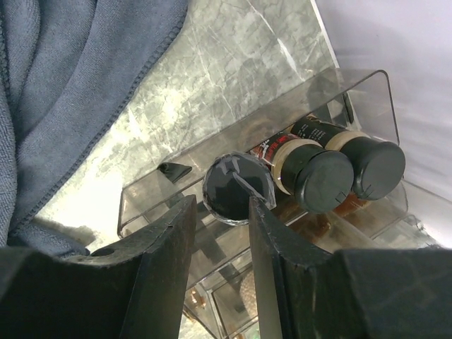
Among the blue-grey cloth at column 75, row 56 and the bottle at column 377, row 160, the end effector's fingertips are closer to the bottle.
